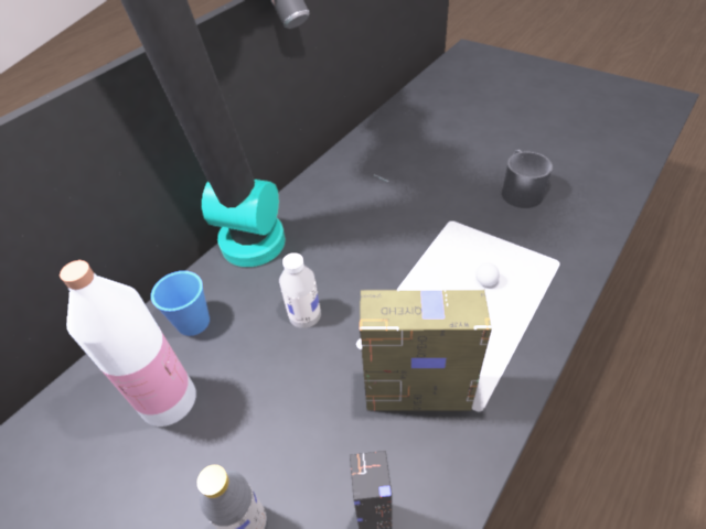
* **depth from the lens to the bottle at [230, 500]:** 0.546 meters.
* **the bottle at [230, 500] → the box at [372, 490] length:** 0.162 meters.
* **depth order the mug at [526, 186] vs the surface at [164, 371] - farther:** The mug at [526, 186].
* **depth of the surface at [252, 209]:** 0.872 meters.
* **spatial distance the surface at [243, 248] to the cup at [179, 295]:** 0.151 meters.
